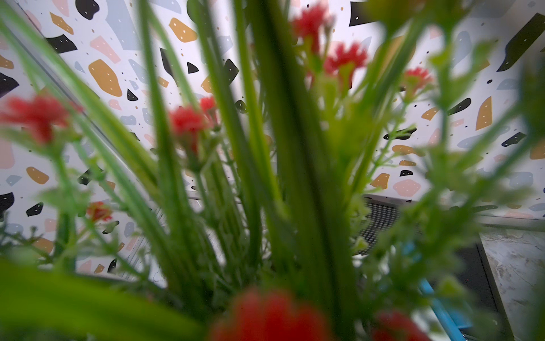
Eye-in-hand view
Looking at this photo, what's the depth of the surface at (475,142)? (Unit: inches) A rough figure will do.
13 in

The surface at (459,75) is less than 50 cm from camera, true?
yes

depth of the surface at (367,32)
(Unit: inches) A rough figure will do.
10 in

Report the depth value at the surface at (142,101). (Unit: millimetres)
402 mm

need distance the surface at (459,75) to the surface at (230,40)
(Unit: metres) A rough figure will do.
0.34 m

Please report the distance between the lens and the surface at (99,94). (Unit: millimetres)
404 mm

